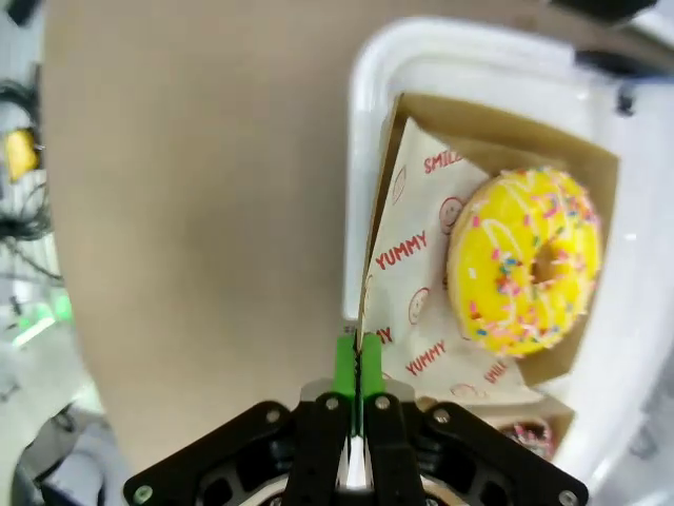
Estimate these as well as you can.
1. Am I right that pixel (635, 207) is closer to the camera than pixel (457, 490), or not?
no
2. Am I right that pixel (494, 285) is closer to the camera than pixel (141, 166), or not?
yes
3. Am I right that pixel (585, 183) is closer to the camera than pixel (338, 152), or not?
yes
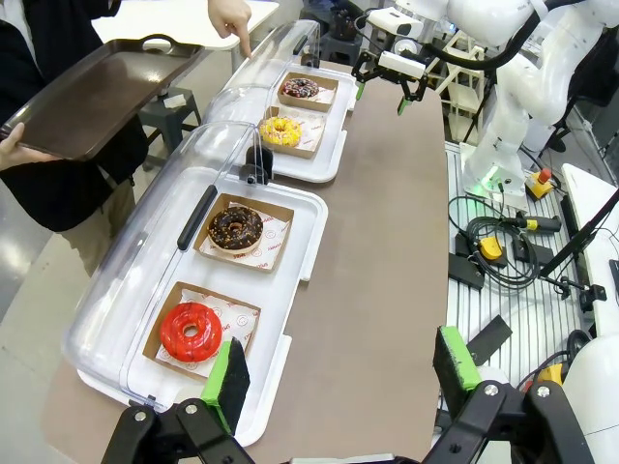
4. Am I right that pixel (185, 282) is closer to the camera than pixel (587, 96), or not?
yes
5. Am I right that pixel (292, 216) is closer to the camera than pixel (494, 246), or not?
yes
6. Am I right that pixel (519, 373) is closer to the camera than pixel (288, 298), or not?
no
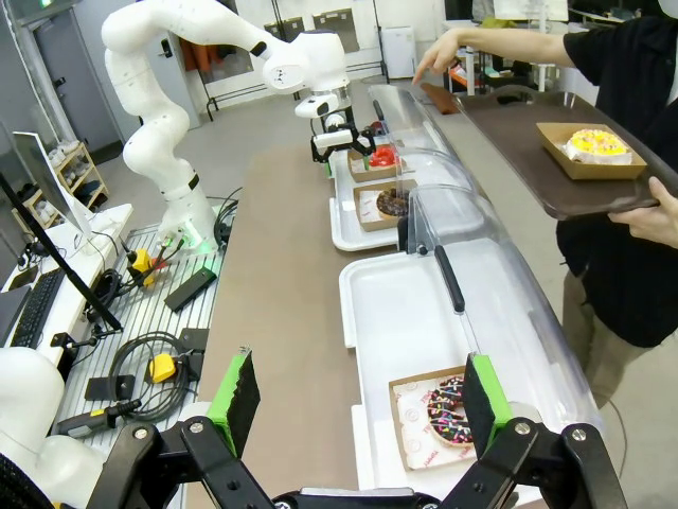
7. Am I right that pixel (474, 76) is closer to the camera than pixel (46, 364), or not?
no
8. Am I right that pixel (82, 207) is closer to the camera than pixel (291, 270), or not?
no
9. Am I right that pixel (57, 15) is closer to the camera than pixel (344, 187), or not?
no
